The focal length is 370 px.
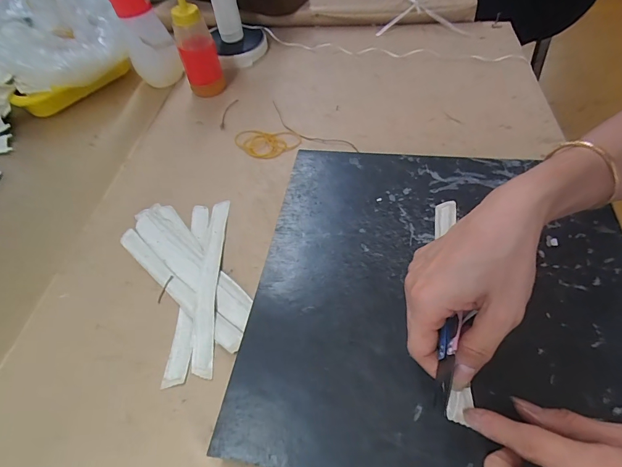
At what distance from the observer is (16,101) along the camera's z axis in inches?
20.28

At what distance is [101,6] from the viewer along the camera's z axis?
56.7 cm

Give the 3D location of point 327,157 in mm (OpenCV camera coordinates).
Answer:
(18, -84, 406)

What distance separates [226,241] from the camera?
37.6 centimetres

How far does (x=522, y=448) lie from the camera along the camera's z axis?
0.203 m

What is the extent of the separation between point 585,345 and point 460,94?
0.368 m

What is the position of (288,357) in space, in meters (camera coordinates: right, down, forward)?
(-0.017, 0.094, 0.280)

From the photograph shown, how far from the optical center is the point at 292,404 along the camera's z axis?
0.846 ft

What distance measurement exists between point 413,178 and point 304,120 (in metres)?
0.186

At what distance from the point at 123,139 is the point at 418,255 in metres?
0.436

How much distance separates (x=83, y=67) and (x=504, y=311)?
1.903 ft

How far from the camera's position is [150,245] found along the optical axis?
14.78 inches

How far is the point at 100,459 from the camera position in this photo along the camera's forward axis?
26.6 cm

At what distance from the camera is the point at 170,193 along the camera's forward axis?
421 mm

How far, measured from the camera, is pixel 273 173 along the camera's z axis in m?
0.436

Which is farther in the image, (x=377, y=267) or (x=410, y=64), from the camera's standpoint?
(x=410, y=64)

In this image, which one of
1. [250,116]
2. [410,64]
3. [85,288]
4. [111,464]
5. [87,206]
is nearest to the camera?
[111,464]

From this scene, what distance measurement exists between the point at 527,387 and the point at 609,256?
140 mm

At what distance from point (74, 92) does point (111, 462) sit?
1.643 feet

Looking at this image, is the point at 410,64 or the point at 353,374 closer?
the point at 353,374

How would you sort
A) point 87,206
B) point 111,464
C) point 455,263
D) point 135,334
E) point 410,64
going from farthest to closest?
point 410,64 > point 87,206 > point 135,334 > point 111,464 > point 455,263

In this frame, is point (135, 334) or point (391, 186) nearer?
point (135, 334)

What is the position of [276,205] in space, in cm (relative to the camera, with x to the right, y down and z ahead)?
(-3.8, -3.1, 40.1)
